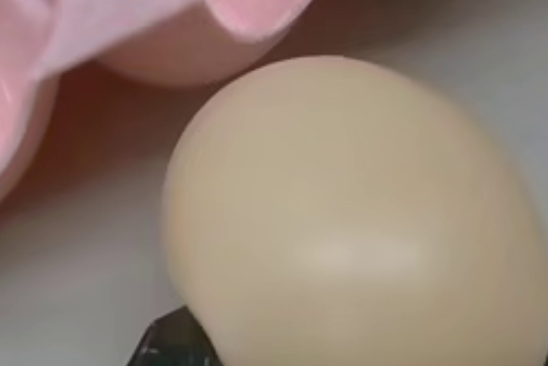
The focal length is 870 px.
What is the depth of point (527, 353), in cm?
8.0
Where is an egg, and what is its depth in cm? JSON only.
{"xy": [357, 252], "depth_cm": 7.9}
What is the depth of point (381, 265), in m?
0.079
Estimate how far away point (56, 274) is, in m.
0.111
